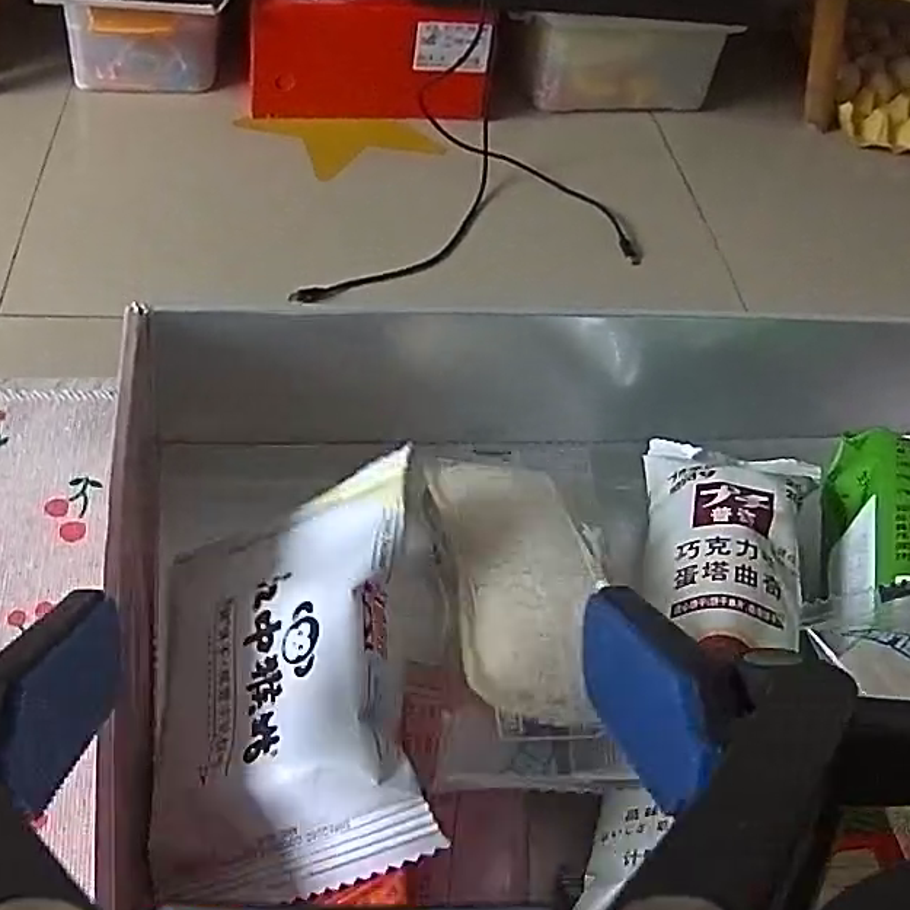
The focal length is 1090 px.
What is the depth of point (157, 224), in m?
0.873
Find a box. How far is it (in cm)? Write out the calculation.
Position in the image: (363, 53)
Opposite edges: (251, 46), (489, 58)
Apparent span = √((489 - 251)² + (58 - 46)²) = 238 px
Real span ≈ 21.6 cm
Distance = focal length · real span / apparent span = 1090 · 21.6 / 238 = 98.9 cm
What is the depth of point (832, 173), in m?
0.998
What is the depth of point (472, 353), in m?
0.254
